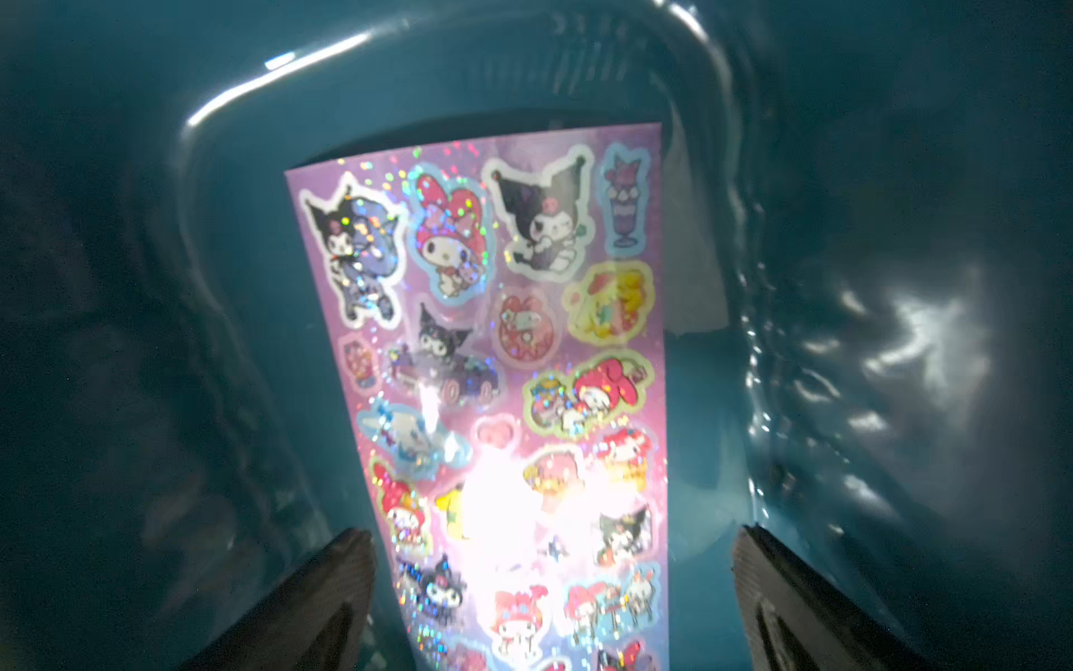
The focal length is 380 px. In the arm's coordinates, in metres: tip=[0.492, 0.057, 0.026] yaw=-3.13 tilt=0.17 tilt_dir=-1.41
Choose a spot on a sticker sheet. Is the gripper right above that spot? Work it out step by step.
Sticker sheet: pixel (493, 290)
Going straight down, the gripper lands at: (549, 500)
Error right in the image ≈ -0.014 m
Error up in the image ≈ 0.057 m
Image right, in the arm's axes = (cos(yaw), sin(yaw)) = (cos(-3.13), sin(-3.13)) = (-1.000, -0.012)
Image up, in the arm's axes = (-sin(yaw), cos(yaw)) = (0.012, -1.000)
Move = error right · image right + error up · image up = -0.014 · (-1.000, -0.012) + 0.057 · (0.012, -1.000) = (0.015, -0.057) m
Goal = tip + move = (0.492, 0.057) + (0.015, -0.057) = (0.507, 0.000) m
Distance to move = √(0.015² + (-0.057)²) = 0.059 m
Lined up (within 0.02 m)? 0.059 ≥ 0.02, so no
